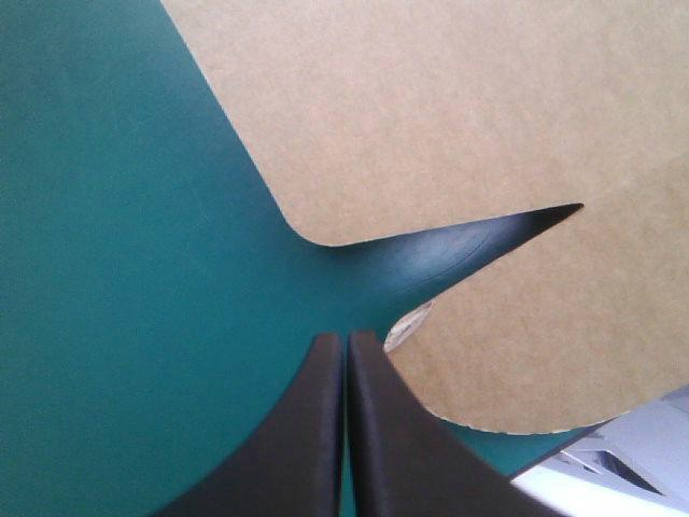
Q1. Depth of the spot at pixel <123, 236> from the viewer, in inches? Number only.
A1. 9.9

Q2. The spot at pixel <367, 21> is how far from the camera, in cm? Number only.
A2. 24.4

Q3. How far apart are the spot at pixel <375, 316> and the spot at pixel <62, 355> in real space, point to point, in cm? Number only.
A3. 14.9

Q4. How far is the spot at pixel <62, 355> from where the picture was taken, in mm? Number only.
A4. 254

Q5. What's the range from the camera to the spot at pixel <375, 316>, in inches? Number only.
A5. 9.5

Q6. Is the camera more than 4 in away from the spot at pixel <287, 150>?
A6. Yep.

